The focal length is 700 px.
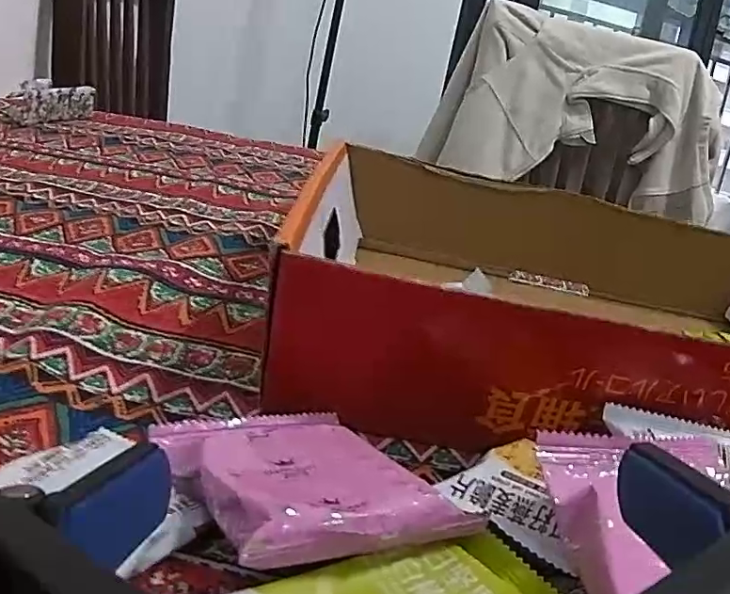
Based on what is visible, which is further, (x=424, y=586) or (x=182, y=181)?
(x=182, y=181)

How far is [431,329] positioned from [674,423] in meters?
0.103

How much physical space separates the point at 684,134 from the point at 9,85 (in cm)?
110.7

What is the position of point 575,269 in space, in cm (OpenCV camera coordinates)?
(14.7, -1.9, 48.0)

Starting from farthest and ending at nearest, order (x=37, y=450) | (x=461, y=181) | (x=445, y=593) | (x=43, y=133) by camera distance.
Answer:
(x=43, y=133) > (x=461, y=181) > (x=37, y=450) > (x=445, y=593)

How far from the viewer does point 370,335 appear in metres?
0.262

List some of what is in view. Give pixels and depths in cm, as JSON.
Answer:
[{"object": "pink packet", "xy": [327, 497], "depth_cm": 19.2}]

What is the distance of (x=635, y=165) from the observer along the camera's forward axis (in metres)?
1.233

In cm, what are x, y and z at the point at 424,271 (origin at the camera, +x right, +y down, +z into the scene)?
(3.9, -1.7, 46.6)

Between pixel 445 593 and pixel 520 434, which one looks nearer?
pixel 445 593

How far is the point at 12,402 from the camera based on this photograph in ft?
0.808

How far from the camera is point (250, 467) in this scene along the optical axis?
0.207 meters

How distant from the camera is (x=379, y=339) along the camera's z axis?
263mm

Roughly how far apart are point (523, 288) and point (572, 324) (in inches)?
8.75

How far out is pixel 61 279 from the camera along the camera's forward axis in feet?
1.158

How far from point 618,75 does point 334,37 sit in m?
0.813

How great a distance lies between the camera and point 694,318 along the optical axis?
1.586ft

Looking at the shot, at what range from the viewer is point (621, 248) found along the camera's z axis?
1.549 feet
